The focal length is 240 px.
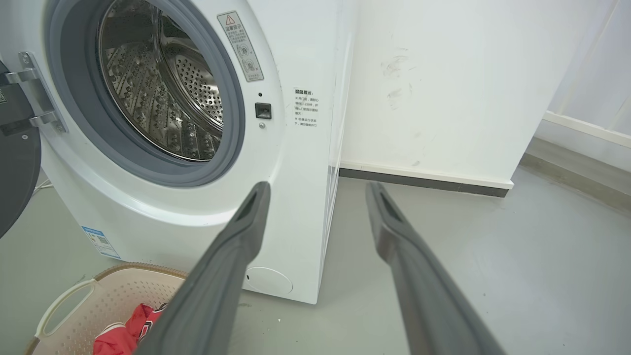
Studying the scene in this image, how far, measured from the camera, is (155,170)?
0.464 meters

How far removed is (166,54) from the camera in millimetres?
720

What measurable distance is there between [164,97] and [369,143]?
72.9cm

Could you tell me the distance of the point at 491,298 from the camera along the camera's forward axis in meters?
0.628

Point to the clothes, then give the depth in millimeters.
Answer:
(122, 333), 422 millimeters

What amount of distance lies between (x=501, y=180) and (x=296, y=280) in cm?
90.5

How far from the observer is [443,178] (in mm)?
965

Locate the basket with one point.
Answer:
(79, 295)

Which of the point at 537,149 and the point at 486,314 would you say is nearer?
the point at 486,314

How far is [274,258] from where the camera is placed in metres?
0.498

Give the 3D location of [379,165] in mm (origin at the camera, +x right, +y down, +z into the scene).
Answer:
(277, -36, 1016)

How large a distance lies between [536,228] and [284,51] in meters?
1.065

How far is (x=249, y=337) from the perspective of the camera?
1.756 ft

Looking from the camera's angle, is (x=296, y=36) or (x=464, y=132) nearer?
(x=296, y=36)

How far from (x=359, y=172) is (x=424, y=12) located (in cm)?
60.4

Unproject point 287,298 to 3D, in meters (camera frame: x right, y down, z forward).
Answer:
(-0.062, 0.299, 0.581)

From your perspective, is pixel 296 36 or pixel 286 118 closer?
pixel 296 36

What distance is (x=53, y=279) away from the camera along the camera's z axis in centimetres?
61.5

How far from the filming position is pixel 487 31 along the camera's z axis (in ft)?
2.309
